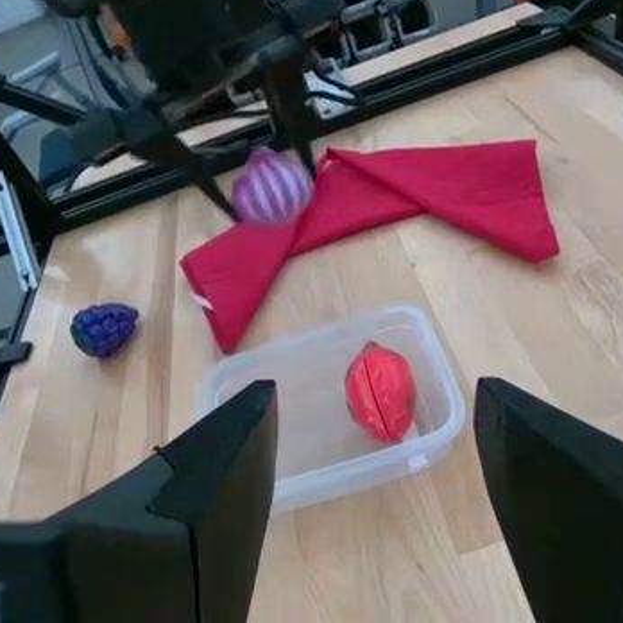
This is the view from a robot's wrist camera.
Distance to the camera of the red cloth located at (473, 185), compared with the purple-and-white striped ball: farther.
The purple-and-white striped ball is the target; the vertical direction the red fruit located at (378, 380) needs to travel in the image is up.
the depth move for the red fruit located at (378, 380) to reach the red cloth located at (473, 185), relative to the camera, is farther
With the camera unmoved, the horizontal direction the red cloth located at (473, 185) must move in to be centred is left.
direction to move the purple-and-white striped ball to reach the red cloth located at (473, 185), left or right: right
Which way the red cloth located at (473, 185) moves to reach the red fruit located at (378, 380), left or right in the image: left.
